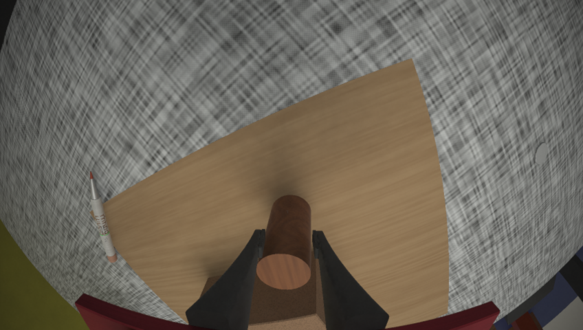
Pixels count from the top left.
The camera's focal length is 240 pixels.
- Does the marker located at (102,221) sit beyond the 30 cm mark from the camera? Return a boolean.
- False
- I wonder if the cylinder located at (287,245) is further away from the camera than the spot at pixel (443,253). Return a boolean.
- False
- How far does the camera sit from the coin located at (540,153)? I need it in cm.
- Approx. 12.6 cm
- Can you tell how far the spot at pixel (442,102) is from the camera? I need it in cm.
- Approx. 12.5 cm
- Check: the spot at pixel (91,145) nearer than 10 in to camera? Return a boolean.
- True
